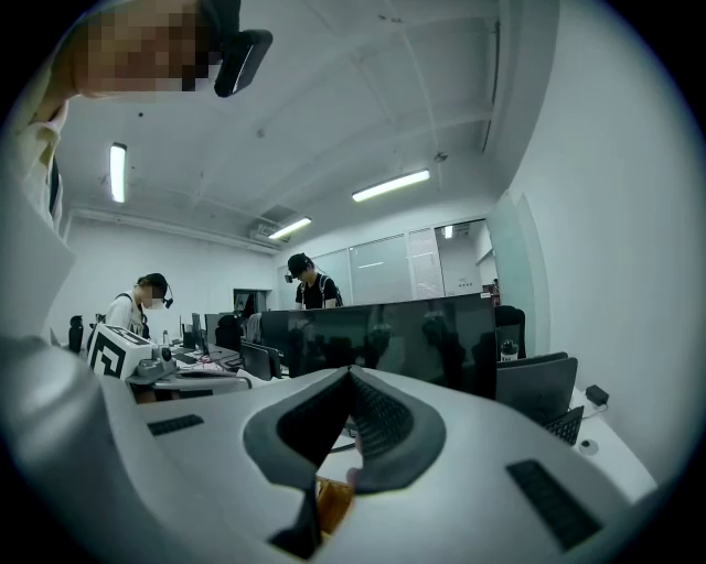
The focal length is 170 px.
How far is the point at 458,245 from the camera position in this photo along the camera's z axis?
101.19 inches

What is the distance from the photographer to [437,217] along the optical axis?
2.569m

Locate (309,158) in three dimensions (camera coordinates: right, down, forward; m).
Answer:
(-0.711, -2.040, 2.258)

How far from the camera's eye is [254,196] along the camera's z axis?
284.7 centimetres

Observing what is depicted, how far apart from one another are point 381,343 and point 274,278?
4.611 meters

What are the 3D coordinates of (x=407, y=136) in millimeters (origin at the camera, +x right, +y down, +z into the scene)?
(767, -2112, 1837)

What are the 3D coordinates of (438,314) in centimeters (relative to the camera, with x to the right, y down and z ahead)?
(19.7, 7.0, 35.9)

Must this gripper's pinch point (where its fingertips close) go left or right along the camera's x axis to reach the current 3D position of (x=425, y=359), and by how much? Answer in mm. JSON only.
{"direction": "right", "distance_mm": 174}

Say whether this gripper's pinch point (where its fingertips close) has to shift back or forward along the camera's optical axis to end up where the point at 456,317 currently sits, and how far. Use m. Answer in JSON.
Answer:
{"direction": "forward", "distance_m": 0.232}

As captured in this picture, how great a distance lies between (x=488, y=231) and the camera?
2.228m

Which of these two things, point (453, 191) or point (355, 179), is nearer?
point (453, 191)

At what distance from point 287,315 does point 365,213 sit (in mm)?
2759

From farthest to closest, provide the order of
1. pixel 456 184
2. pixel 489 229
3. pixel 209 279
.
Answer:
1. pixel 209 279
2. pixel 456 184
3. pixel 489 229

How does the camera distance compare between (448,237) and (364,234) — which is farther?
(364,234)

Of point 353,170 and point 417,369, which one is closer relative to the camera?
point 417,369

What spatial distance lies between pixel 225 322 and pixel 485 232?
3517mm

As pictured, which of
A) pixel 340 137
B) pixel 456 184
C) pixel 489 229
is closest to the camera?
pixel 340 137

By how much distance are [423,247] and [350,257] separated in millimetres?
1409

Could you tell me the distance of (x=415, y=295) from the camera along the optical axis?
2.718m

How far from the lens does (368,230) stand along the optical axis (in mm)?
3140

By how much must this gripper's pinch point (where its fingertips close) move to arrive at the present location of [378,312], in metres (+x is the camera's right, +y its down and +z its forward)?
(0.073, 0.020, 0.320)

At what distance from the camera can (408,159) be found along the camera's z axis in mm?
2375

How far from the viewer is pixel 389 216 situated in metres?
2.956

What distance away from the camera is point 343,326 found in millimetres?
466

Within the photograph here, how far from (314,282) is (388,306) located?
1.174m

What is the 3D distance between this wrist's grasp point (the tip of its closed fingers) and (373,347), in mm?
333

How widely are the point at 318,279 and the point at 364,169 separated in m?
2.353
